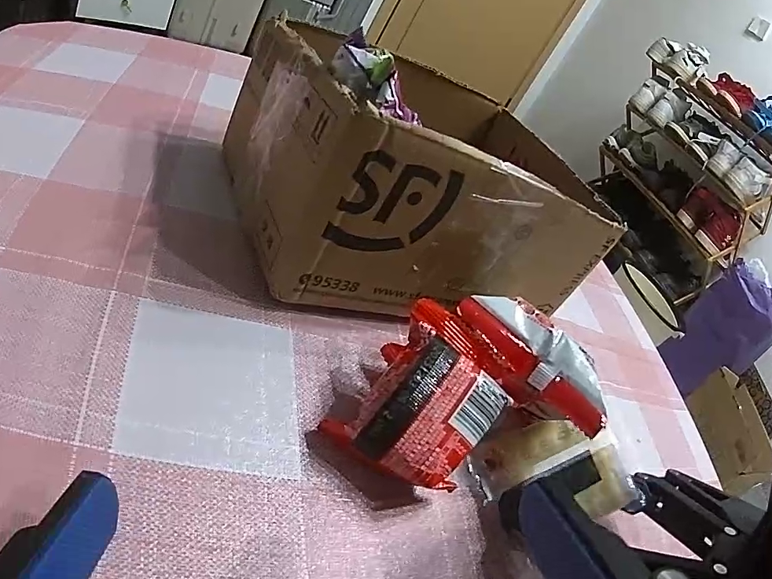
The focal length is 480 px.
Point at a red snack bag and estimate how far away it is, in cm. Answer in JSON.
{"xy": [434, 402], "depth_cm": 19.1}
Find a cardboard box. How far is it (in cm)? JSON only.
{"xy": [369, 211], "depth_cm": 22.0}
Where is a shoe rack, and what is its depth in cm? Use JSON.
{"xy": [635, 122], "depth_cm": 204.8}
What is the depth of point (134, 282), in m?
0.230
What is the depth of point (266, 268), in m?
0.258
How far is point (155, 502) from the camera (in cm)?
16.5
